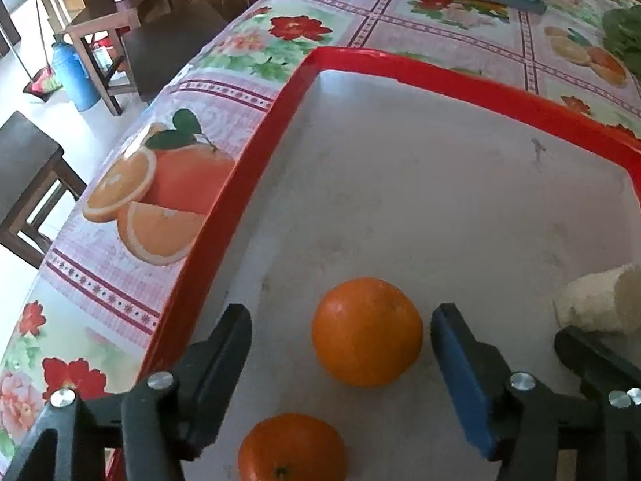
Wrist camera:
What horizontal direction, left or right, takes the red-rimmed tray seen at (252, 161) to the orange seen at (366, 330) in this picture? right
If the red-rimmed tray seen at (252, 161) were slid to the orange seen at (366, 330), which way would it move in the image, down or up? down
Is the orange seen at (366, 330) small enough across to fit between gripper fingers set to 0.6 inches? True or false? false
